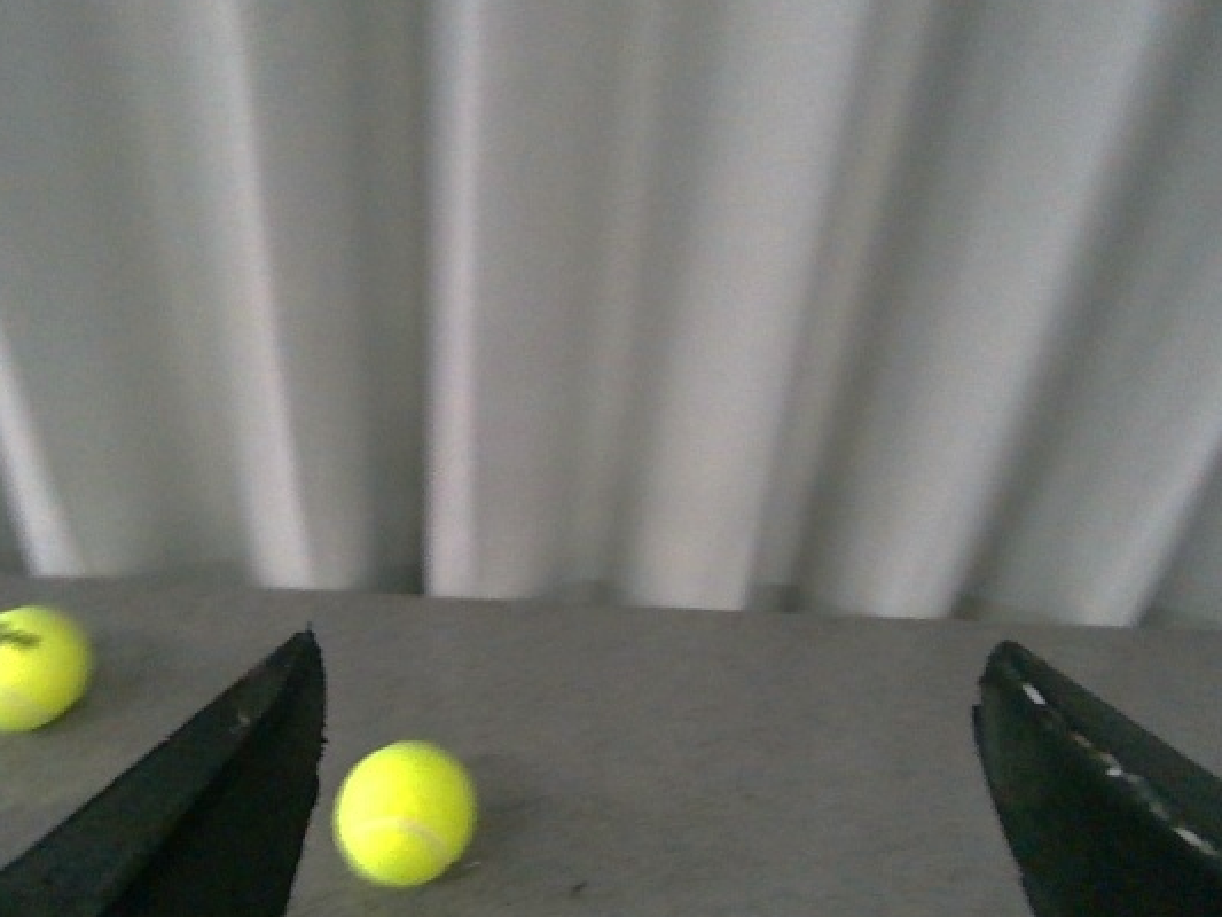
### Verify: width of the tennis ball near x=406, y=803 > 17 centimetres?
no

